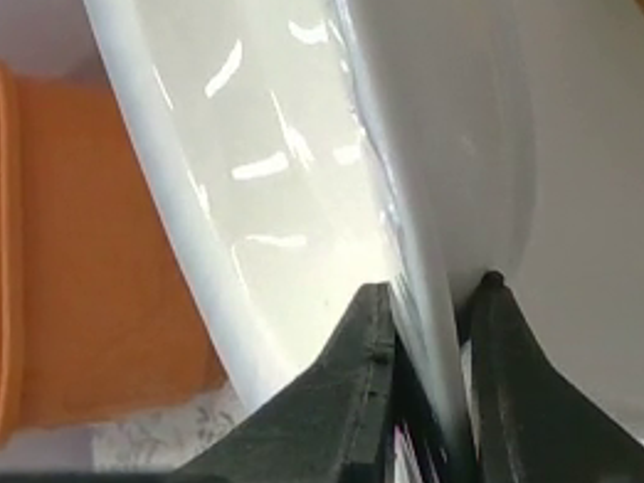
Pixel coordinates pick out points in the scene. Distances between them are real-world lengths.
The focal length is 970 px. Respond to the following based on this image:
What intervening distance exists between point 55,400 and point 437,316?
594 millimetres

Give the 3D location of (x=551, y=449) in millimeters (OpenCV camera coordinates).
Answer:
(20, 18, 83)

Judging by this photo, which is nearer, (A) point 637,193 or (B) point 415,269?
(B) point 415,269

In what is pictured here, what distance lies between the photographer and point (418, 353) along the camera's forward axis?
0.12m

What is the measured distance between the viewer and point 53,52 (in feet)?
2.81

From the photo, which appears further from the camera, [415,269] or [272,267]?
[272,267]

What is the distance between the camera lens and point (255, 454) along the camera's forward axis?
3.35 inches

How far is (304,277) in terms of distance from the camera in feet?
0.72

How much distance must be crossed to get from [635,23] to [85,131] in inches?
18.39

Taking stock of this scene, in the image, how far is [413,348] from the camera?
122mm

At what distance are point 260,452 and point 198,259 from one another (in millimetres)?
171

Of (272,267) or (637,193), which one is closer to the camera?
(272,267)

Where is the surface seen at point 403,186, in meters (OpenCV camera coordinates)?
(0.010, -0.007, 0.118)

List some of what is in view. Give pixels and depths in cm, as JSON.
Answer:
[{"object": "deep white plate", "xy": [277, 48], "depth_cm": 22.9}]

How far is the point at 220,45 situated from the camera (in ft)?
0.79

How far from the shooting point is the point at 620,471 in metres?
0.08

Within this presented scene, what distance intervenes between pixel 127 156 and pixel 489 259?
1.980 ft

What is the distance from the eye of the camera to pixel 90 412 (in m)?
0.71
